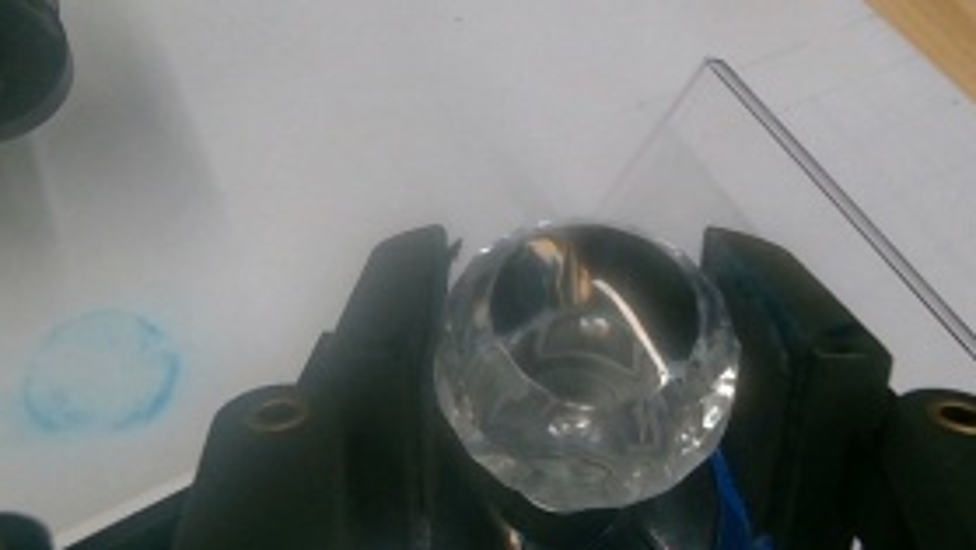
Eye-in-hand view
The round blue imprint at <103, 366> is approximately 4.7 cm in width.
